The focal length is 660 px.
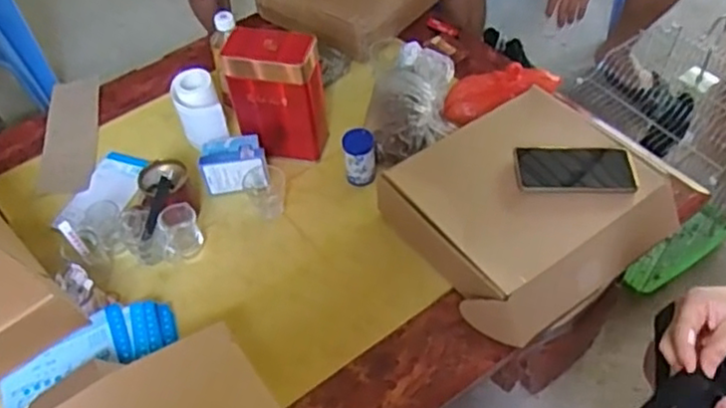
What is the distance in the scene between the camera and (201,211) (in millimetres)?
1052

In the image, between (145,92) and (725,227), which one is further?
(725,227)

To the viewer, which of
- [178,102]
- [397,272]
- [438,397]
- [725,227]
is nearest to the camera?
[438,397]

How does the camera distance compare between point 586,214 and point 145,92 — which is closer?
point 586,214

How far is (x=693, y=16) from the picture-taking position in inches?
82.11

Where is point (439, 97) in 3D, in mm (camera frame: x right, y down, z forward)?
(128, -179, 1115)

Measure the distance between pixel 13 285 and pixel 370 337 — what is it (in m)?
0.46

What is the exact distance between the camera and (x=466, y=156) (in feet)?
3.15

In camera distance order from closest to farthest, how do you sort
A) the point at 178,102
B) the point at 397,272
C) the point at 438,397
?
the point at 438,397 < the point at 397,272 < the point at 178,102

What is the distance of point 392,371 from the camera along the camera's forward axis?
85.8cm

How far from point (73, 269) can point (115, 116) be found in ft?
1.37

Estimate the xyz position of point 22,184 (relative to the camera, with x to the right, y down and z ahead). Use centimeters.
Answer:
(-56.8, -3.2, 109.9)

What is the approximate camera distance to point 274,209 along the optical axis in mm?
1033

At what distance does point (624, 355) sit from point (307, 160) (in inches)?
29.22

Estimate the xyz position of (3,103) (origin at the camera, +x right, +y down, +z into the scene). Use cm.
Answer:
(-104.3, -29.0, 191.4)

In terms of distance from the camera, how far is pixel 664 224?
94.8 cm

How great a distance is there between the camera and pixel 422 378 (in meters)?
0.85

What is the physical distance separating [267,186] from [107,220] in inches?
9.79

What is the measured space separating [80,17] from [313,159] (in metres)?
1.39

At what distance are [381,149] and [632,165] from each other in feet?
1.22

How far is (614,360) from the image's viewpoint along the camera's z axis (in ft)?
4.30

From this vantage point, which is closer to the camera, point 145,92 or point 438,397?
point 438,397

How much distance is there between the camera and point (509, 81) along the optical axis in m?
1.11
